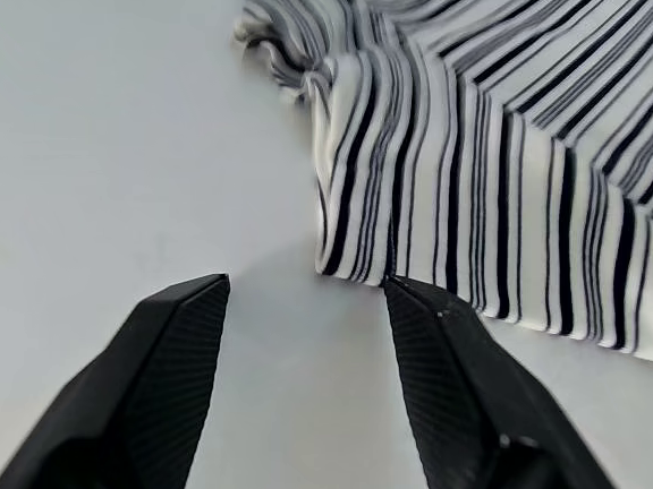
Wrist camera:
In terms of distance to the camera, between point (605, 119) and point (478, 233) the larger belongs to point (605, 119).
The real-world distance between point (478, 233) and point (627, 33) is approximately 0.139 m.
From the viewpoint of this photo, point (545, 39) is 0.158 m away.
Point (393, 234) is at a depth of 0.109 m.
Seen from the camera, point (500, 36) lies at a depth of 0.152 m.
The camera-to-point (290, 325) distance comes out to 0.100 m.
